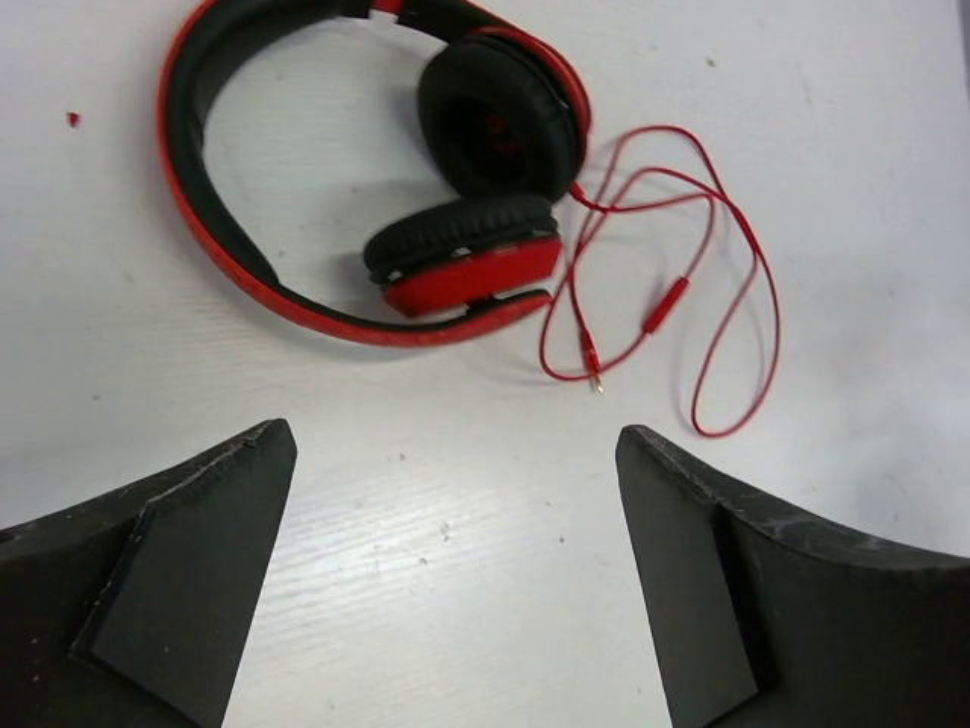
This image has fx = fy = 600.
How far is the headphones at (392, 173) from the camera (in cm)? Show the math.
Physical span ~ 17.4 cm
Opposite edges: (165, 173), (576, 173)
Apparent span = 576 - 165 = 411 px
Distance from the camera = focal length * physical span / apparent span = 600 * 17.4 / 411 = 25.4 cm
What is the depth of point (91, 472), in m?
0.243
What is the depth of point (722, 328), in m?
0.419
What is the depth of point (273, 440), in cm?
13.7
